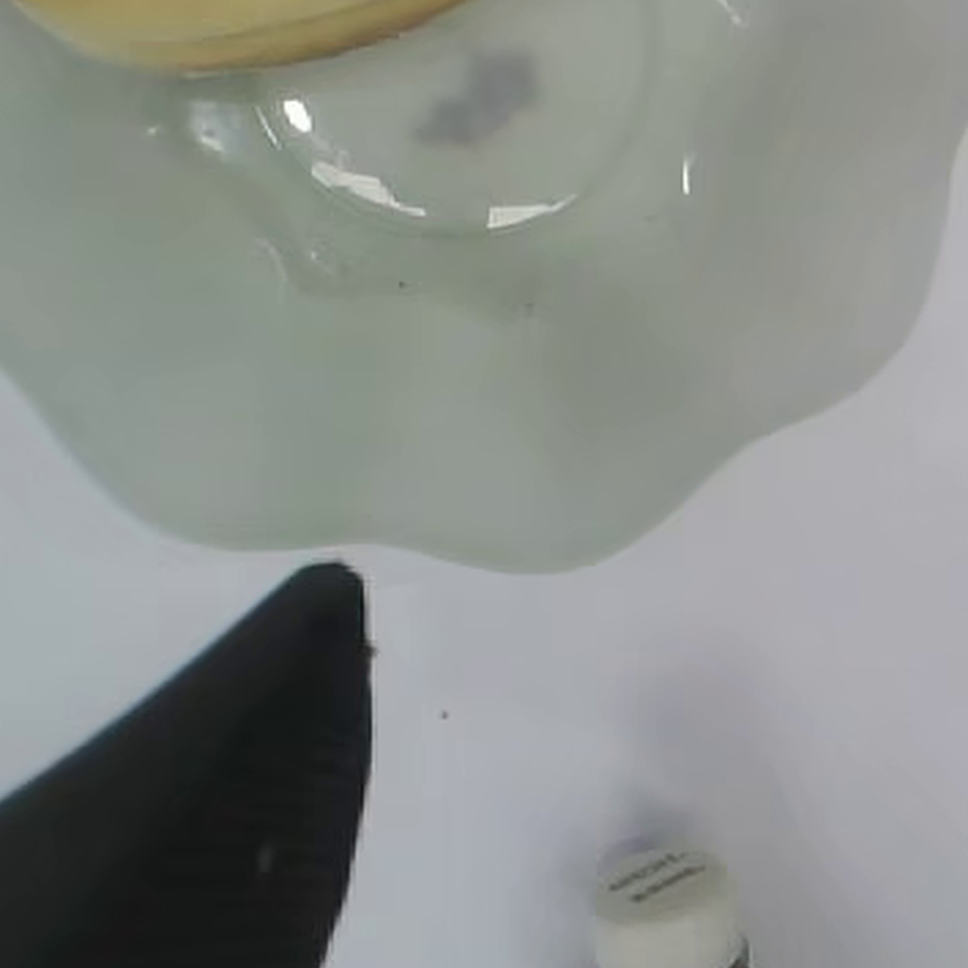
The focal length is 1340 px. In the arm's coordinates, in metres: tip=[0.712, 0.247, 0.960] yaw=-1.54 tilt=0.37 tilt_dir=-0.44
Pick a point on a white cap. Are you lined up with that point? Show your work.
White cap: pixel (668, 936)
Where the gripper would land: (563, 414)
Error right in the image ~ 0.021 m
Error up in the image ~ -0.105 m
Image right, in the arm's axes = (cos(yaw), sin(yaw)) = (cos(-1.54), sin(-1.54)) = (0.031, -1.000)
Image up, in the arm's axes = (-sin(yaw), cos(yaw)) = (1.000, 0.031)
Move = error right * image right + error up * image up = 0.021 * (0.031, -1.000) + (-0.105) * (1.000, 0.031) = (-0.104, -0.024) m
Target = tip + move = (0.712, 0.247) + (-0.104, -0.024) = (0.608, 0.223) m
Distance to move = sqrt((-0.104)**2 + (-0.024)**2) = 0.107 m
Lined up (within 0.02 m)? 0.107 >= 0.02, so no
